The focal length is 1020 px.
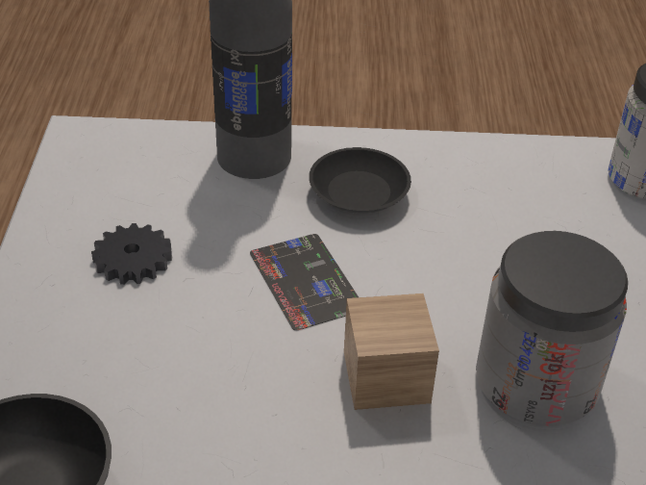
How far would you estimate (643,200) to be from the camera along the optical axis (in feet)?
2.632

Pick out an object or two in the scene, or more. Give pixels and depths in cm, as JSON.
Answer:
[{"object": "gear", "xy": [137, 263], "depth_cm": 72.1}, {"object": "cube", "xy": [389, 351], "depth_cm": 60.9}]

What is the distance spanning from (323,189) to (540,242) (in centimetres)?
22.7

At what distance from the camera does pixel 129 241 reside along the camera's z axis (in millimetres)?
738

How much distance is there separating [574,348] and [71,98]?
155.7 cm

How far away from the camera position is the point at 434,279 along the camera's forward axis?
0.729 m

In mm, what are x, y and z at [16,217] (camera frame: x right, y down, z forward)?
(-227, -18, 767)

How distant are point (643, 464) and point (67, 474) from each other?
0.340 meters

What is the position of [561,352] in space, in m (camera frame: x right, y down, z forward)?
(0.137, 0.063, 0.581)

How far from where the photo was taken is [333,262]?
2.422ft

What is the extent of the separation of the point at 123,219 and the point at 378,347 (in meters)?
0.253

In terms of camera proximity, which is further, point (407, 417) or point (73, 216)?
point (73, 216)

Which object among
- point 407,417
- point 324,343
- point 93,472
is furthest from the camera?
point 324,343

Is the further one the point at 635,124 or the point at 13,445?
the point at 635,124

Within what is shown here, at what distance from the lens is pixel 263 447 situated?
615mm

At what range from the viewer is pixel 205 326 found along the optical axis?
0.689 meters

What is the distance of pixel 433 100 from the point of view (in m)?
1.998

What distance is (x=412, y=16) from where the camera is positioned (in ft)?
7.355
